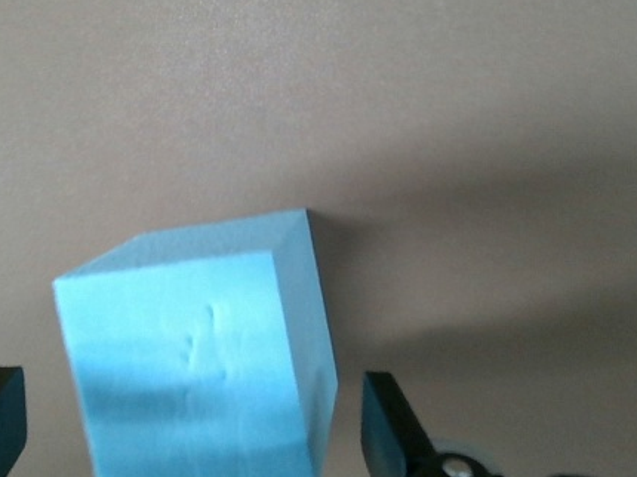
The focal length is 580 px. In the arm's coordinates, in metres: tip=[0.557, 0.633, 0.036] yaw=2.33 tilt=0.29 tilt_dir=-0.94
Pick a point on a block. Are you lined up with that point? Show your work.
Block: at (197, 372)
Spot straight below the gripper: (198, 382)
Offset right in the image: about 0.012 m
Offset up in the image: about 0.018 m
Image right, in the arm's axes = (cos(yaw), sin(yaw)) = (cos(2.33), sin(2.33)) = (-0.688, 0.725)
Image up, in the arm's axes = (-sin(yaw), cos(yaw)) = (-0.725, -0.688)
Move = offset right * image right + offset up * image up = 0.012 * (-0.688, 0.725) + 0.018 * (-0.725, -0.688) = (-0.021, -0.004) m
New position = tip + move = (0.557, 0.633) + (-0.021, -0.004) = (0.536, 0.629) m
Length of the move = sqrt((-0.021)^2 + (-0.004)^2) = 0.021 m
Lined up (within 0.02 m)? 0.021 >= 0.02, so no
